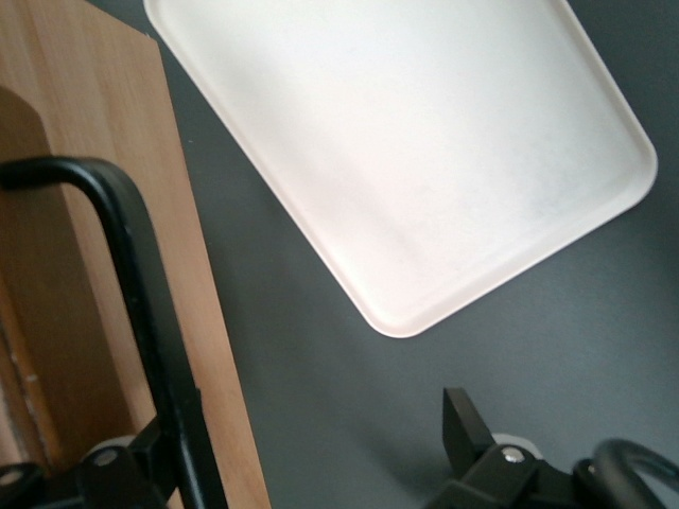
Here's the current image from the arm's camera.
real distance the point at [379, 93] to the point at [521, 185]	6 in.
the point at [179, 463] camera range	5 in.
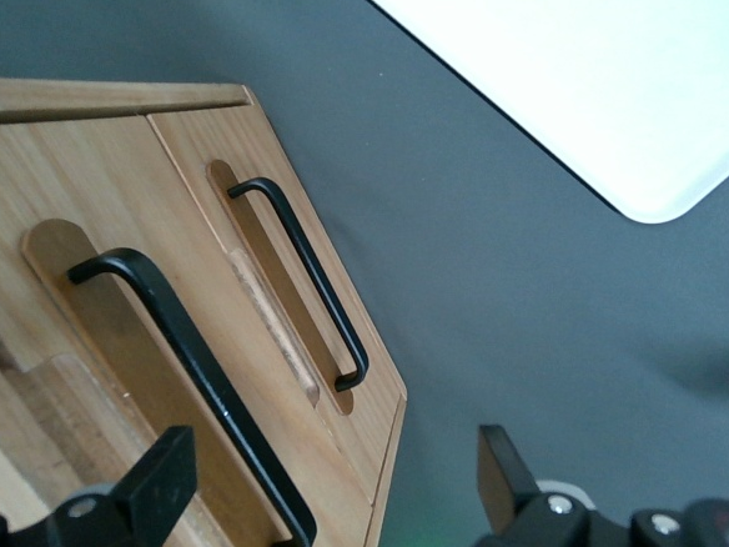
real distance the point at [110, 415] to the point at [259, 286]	6 in.
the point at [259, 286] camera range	13 in.
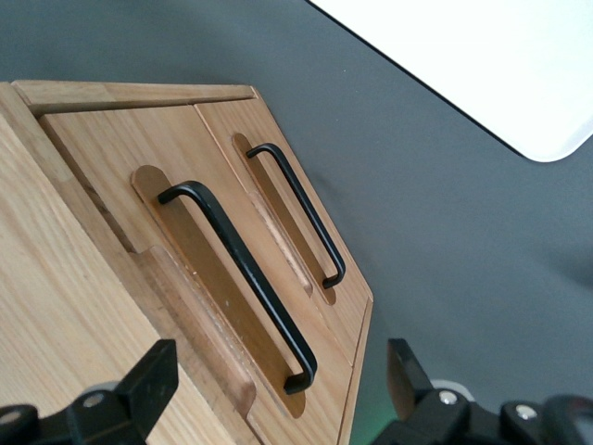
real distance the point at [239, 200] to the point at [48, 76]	19 in.
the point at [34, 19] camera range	21 in.
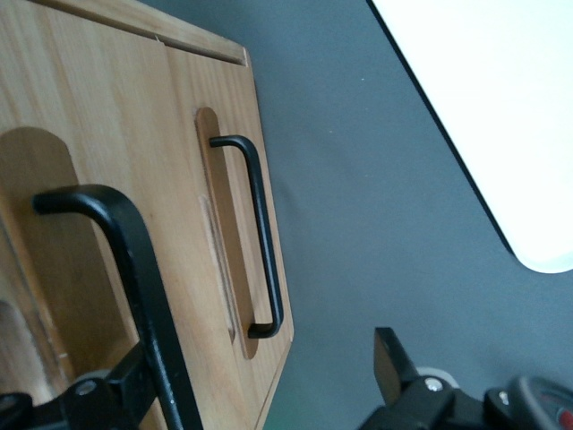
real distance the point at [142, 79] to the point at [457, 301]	15 in.
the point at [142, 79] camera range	7 in.
